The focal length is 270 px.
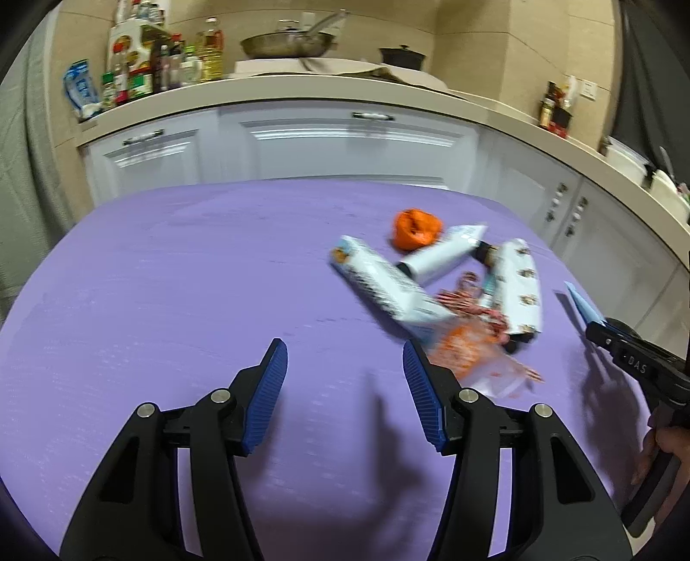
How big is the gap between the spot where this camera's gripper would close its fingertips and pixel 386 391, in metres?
0.05

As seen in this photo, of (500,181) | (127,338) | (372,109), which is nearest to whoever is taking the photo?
(127,338)

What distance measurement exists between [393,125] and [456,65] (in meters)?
0.66

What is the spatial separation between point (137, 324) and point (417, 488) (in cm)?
23.1

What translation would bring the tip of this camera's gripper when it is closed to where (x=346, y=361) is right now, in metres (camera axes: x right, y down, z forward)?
(-0.001, 0.019, 0.038)

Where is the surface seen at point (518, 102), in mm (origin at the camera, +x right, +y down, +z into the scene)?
(678, -703, 716)

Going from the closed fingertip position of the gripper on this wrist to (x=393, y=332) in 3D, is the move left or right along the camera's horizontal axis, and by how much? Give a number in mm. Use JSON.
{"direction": "right", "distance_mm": 34}

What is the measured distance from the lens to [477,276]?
9.05 inches

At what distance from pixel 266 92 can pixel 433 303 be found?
603 mm

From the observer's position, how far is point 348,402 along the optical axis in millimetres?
147

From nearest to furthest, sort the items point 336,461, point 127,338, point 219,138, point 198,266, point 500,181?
point 336,461 < point 127,338 < point 198,266 < point 219,138 < point 500,181

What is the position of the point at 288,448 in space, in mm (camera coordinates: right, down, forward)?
(-32, 92, 122)

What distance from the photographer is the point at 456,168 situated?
80.6cm

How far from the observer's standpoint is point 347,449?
0.13 meters

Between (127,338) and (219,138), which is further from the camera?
(219,138)

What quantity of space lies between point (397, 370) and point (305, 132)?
24.79 inches

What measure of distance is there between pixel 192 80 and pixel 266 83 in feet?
0.89

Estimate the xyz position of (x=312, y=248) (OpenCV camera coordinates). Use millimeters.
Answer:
(-34, -30, 258)

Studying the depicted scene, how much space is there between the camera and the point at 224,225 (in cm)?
28.0

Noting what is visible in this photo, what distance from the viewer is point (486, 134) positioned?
70.7 centimetres

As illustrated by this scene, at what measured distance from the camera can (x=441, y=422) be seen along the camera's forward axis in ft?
0.22

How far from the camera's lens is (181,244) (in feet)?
0.81

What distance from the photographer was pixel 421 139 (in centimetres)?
69.9

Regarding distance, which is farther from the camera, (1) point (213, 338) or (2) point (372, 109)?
(2) point (372, 109)

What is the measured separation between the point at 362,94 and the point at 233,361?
2.181 ft

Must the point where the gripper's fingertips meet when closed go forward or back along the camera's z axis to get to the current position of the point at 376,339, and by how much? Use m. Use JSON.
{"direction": "forward", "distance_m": 0.054}

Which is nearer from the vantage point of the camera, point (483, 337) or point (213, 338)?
point (483, 337)
